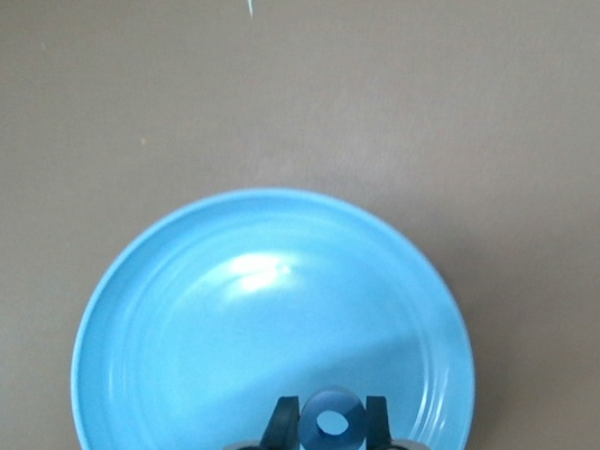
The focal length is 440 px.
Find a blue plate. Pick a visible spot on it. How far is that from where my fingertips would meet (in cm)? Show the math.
Where the fingertips would meet: at (330, 421), depth ~ 16.4 cm
Blue plate: at (258, 296), depth ~ 22.7 cm
Ahead = object depth - fingertip depth = 22.7 - 16.4 = 6.3 cm
Right of the fingertips ~ -4.1 cm
Down from the fingertips ~ -4.2 cm
Straight-line distance = sqrt(ahead**2 + right**2 + down**2) = sqrt(6.3**2 + (-4.1)**2 + (-4.2)**2) = 8.6 cm
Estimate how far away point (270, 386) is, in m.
0.230
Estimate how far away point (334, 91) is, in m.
0.226
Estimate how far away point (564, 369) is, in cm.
23.5
